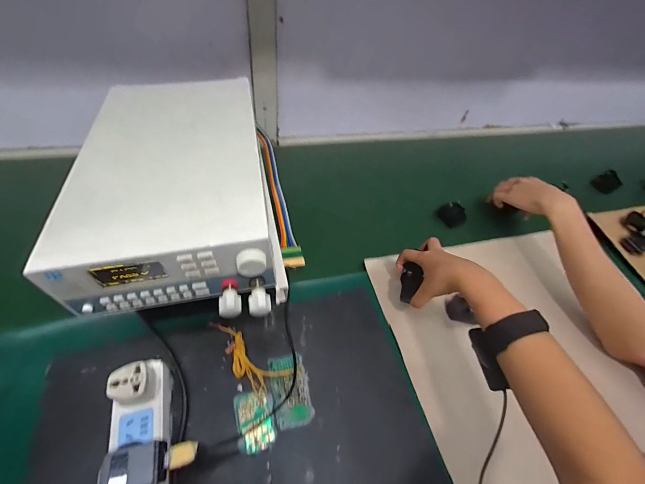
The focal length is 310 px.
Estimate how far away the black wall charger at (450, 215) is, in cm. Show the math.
Edge pixels: (442, 204), (462, 224)
Actual size: about 5.8 cm
Size in the image = sqrt((462 - 442)^2 + (224 - 204)^2) = 28 px
Depth = focal length * actual size / size in the image = 310 * 5.8 / 28 = 64.2 cm
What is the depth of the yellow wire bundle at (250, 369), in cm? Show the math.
Edge pixels: (212, 323), (290, 376)
Actual size: about 12.6 cm
Size in the image = sqrt((290 - 212)^2 + (376 - 323)^2) = 94 px
Depth = focal length * actual size / size in the image = 310 * 12.6 / 94 = 41.6 cm
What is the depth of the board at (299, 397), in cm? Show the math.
Edge pixels: (285, 355), (298, 427)
Actual size: about 9.3 cm
Size in the image = sqrt((298 - 285)^2 + (427 - 355)^2) = 73 px
Depth = focal length * actual size / size in the image = 310 * 9.3 / 73 = 39.5 cm
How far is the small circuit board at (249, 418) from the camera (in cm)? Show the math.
Edge pixels: (251, 391), (259, 452)
Actual size: about 7.5 cm
Size in the image = sqrt((259 - 251)^2 + (452 - 391)^2) = 62 px
Depth = focal length * actual size / size in the image = 310 * 7.5 / 62 = 37.5 cm
